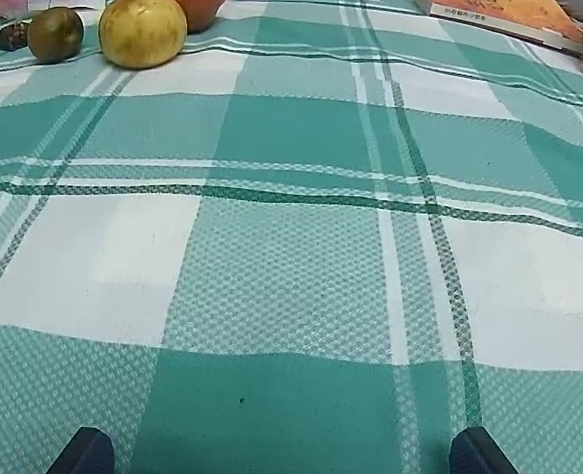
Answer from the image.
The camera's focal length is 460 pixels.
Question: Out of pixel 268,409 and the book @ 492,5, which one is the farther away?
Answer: the book @ 492,5

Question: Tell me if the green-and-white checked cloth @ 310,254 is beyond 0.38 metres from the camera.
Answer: no

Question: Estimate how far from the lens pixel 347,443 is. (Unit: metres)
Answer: 0.117 metres

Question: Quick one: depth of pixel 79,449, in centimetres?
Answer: 8.9 centimetres

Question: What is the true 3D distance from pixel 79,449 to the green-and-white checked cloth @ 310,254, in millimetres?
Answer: 106 millimetres

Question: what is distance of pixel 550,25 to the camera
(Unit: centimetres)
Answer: 44.7 centimetres

